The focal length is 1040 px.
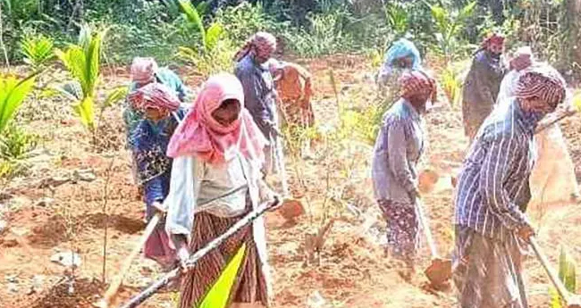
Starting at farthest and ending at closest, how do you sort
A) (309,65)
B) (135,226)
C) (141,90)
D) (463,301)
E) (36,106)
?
(309,65) > (36,106) > (135,226) > (141,90) > (463,301)

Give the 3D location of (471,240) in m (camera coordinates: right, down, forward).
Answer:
(0.74, 0.35, 4.22)

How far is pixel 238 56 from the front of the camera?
25.7 ft

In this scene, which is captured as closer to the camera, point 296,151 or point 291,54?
point 296,151

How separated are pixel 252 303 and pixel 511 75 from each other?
308 cm

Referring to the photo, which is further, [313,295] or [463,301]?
[313,295]

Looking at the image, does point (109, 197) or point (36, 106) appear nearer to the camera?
point (109, 197)

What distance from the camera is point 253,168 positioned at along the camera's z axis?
4.21 metres

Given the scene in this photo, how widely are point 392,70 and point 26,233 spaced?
2.98m

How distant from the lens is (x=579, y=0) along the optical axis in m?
11.0

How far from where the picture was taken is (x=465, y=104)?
7789 mm

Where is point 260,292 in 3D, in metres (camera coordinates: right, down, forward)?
(-0.12, 0.57, 4.29)

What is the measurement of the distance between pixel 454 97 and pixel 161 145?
5.06 meters

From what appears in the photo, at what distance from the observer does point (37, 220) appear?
7.07m

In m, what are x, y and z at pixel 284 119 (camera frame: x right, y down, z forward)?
(-0.04, -0.27, 7.95)

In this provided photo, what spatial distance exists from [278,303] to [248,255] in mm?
1299

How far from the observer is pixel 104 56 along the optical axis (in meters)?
13.3

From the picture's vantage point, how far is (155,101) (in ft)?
17.0

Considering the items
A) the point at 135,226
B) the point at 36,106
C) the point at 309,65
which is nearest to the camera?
the point at 135,226

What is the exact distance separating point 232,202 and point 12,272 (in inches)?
96.6

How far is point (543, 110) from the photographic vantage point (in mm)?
3926

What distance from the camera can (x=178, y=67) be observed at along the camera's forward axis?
1380 centimetres

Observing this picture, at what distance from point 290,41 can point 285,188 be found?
24.3 ft
